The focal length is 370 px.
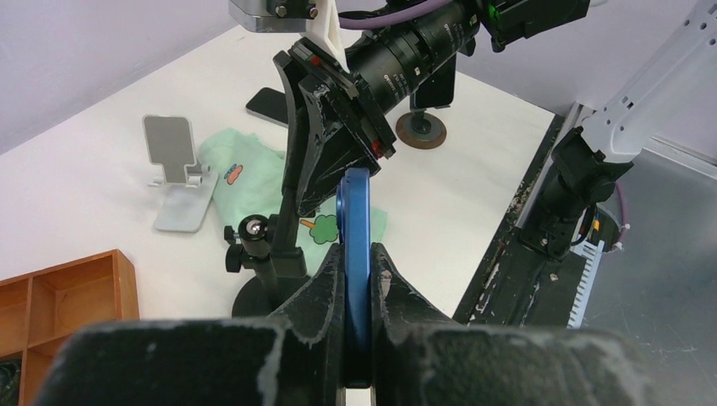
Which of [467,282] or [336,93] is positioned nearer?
[336,93]

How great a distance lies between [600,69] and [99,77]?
36.80 inches

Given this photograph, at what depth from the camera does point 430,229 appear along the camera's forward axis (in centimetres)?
55.2

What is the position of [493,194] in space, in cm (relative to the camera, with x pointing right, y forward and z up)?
(21.4, 60.4, 1.6)

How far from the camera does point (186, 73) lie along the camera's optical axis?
28.22 inches

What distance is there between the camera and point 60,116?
0.62 meters

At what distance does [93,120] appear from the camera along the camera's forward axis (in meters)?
0.62

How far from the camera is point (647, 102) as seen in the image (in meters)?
0.41

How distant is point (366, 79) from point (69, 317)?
17.90 inches

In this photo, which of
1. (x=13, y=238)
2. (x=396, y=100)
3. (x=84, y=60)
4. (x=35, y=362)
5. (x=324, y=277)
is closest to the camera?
(x=324, y=277)

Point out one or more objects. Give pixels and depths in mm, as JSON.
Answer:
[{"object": "brown disc", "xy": [423, 129], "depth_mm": 664}, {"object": "blue phone", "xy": [354, 222], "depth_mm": 111}]

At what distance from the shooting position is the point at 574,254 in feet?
1.79

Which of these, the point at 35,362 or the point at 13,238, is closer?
the point at 35,362

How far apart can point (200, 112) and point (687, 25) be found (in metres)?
0.69

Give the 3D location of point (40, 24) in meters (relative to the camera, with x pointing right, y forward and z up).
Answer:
(-0.480, 0.537, 0.266)

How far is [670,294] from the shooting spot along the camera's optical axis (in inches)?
20.46

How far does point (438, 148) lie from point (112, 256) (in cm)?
51.3

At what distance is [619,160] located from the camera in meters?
0.46
